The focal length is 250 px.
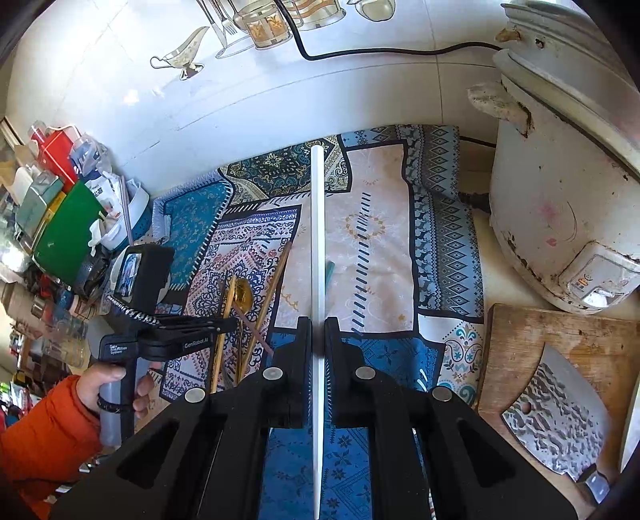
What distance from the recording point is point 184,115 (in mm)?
341

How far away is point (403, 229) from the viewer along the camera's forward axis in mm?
300

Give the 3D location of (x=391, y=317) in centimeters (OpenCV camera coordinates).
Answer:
(8.1, 5.5, 24.3)

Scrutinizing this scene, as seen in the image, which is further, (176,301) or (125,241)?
(125,241)

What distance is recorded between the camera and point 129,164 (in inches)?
18.22

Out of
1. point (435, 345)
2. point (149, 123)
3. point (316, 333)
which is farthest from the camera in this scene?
point (149, 123)

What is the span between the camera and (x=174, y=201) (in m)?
0.526

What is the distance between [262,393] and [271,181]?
0.420 meters

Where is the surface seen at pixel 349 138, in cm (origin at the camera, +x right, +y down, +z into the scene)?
(5.4, -18.9, 33.4)

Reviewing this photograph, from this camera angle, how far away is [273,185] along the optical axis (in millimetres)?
437

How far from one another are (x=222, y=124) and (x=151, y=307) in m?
0.329

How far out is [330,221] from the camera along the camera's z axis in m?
0.340

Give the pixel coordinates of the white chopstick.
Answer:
(319, 256)

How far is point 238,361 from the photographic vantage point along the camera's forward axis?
0.277 metres

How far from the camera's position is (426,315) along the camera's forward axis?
23.4cm

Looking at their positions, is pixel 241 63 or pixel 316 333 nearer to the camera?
pixel 316 333

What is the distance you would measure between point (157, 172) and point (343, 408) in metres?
0.623

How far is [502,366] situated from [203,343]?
0.282 m
